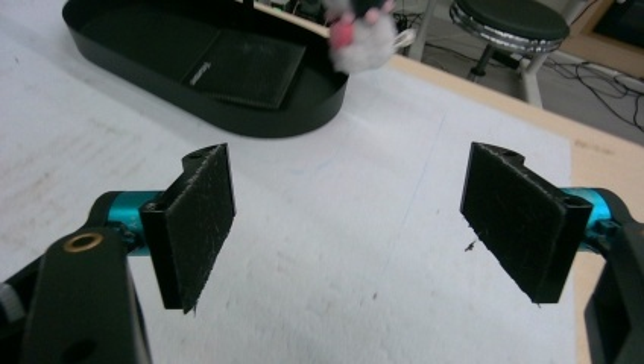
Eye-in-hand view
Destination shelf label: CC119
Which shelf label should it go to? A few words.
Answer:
Shelf CC119
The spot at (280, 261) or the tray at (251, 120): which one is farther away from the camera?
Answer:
The tray at (251, 120) is further.
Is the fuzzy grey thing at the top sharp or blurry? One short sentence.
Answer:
The fuzzy grey thing at the top looks blurry.
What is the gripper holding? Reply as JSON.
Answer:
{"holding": null}
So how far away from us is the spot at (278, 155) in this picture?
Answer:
Somewhere near 10.4 inches.
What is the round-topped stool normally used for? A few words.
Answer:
Sitting on
